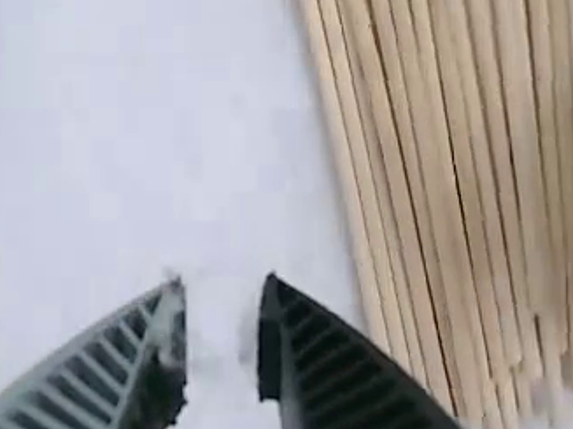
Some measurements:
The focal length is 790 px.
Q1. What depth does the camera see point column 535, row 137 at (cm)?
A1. 27.3cm

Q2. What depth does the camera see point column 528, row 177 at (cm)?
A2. 27.3cm

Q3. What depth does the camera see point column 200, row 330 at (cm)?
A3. 28.0cm

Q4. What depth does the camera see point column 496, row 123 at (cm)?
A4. 27.2cm

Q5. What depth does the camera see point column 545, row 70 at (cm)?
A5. 27.3cm

